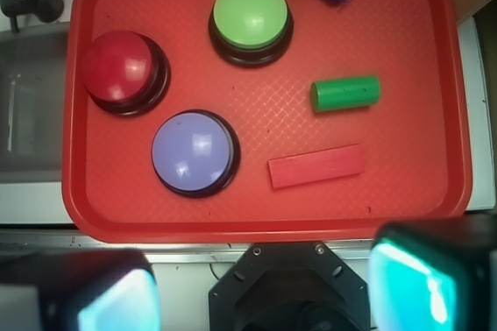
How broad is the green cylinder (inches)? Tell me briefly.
For the green cylinder, the width is 1.2 inches.
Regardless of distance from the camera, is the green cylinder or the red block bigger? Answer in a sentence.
Out of the green cylinder and the red block, the one that is bigger in person is the red block.
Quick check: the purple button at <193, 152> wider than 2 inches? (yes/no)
Yes.
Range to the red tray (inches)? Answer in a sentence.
The camera is separated from the red tray by 11.4 inches.
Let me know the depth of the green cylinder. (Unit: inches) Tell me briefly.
The depth of the green cylinder is 10.4 inches.
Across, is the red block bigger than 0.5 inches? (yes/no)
Yes.
